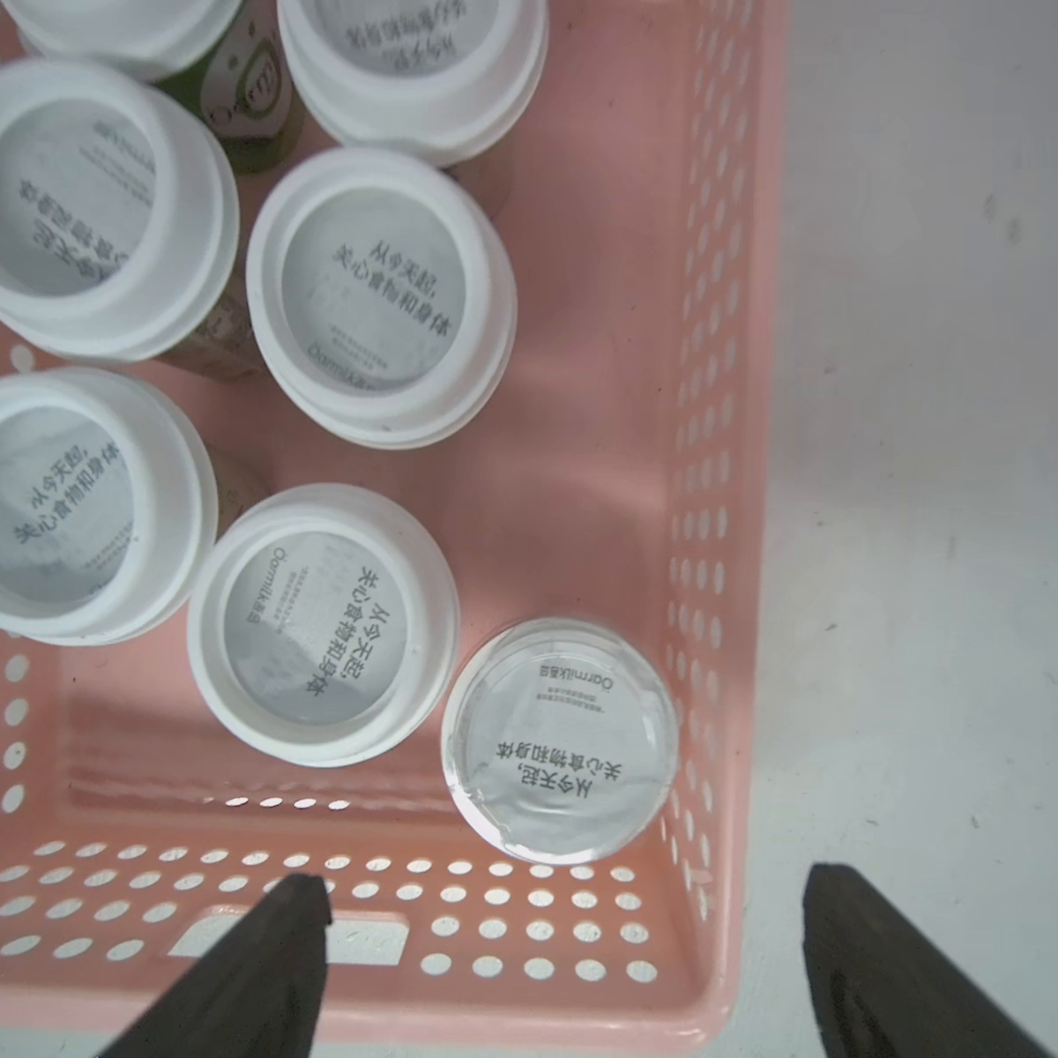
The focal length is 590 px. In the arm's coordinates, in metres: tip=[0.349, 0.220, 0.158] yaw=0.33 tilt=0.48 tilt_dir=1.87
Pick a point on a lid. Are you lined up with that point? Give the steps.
Lid: pixel (558, 714)
Going straight down, the gripper lands at: (537, 745)
Error right in the image ~ 0.006 m
Error up in the image ~ 0.008 m
Image right, in the arm's axes = (cos(yaw), sin(yaw)) = (cos(0.33), sin(0.33)) = (0.946, 0.324)
Image up, in the arm's axes = (-sin(yaw), cos(yaw)) = (-0.324, 0.946)
Move = error right * image right + error up * image up = 0.006 * (0.946, 0.324) + 0.008 * (-0.324, 0.946) = (0.003, 0.010) m
New position = tip + move = (0.349, 0.220) + (0.003, 0.010) = (0.352, 0.230) m
Length of the move = sqrt(0.003**2 + 0.010**2) = 0.010 m
Lined up (within 0.02 m)? 0.010 < 0.02, so yes
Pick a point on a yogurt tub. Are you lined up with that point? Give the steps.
Yogurt tub: pixel (323, 633)
Going straight down, the gripper lands at: (537, 745)
Error right in the image ~ -0.059 m
Error up in the image ~ 0.031 m
Image right, in the arm's axes = (cos(yaw), sin(yaw)) = (cos(0.33), sin(0.33)) = (0.946, 0.324)
Image up, in the arm's axes = (-sin(yaw), cos(yaw)) = (-0.324, 0.946)
Move = error right * image right + error up * image up = -0.059 * (0.946, 0.324) + 0.031 * (-0.324, 0.946) = (-0.066, 0.010) m
New position = tip + move = (0.349, 0.220) + (-0.066, 0.010) = (0.283, 0.230) m
Length of the move = sqrt((-0.066)**2 + 0.010**2) = 0.067 m
Lined up (within 0.02 m)? 0.067 >= 0.02, so no
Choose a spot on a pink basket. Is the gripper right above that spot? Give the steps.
Pink basket: pixel (29, 821)
Going straight down, the gripper lands at: (537, 745)
Error right in the image ~ -0.191 m
Error up in the image ~ -0.042 m
Image right, in the arm's axes = (cos(yaw), sin(yaw)) = (cos(0.33), sin(0.33)) = (0.946, 0.324)
Image up, in the arm's axes = (-sin(yaw), cos(yaw)) = (-0.324, 0.946)
Move = error right * image right + error up * image up = -0.191 * (0.946, 0.324) + (-0.042) * (-0.324, 0.946) = (-0.167, -0.102) m
New position = tip + move = (0.349, 0.220) + (-0.167, -0.102) = (0.182, 0.118) m
Length of the move = sqrt((-0.167)**2 + (-0.102)**2) = 0.196 m
Lined up (within 0.02 m)? 0.196 >= 0.02, so no
